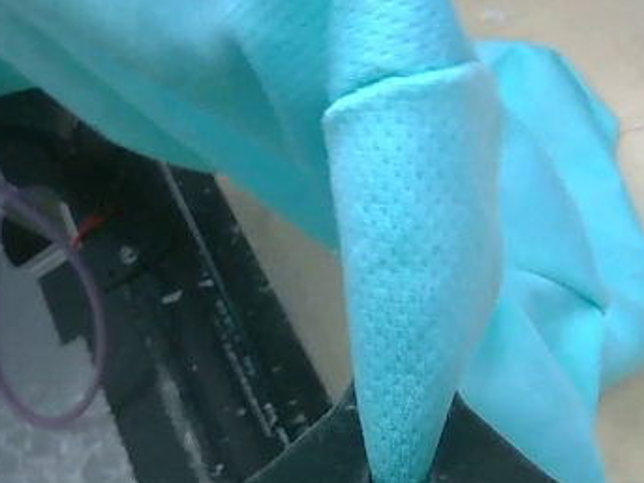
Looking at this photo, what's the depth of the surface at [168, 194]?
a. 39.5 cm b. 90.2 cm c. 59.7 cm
c.
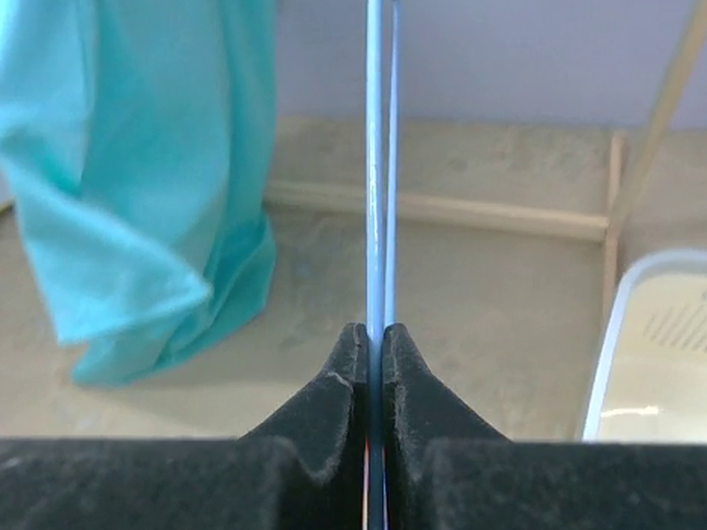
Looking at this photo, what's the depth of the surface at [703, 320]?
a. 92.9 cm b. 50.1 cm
b.
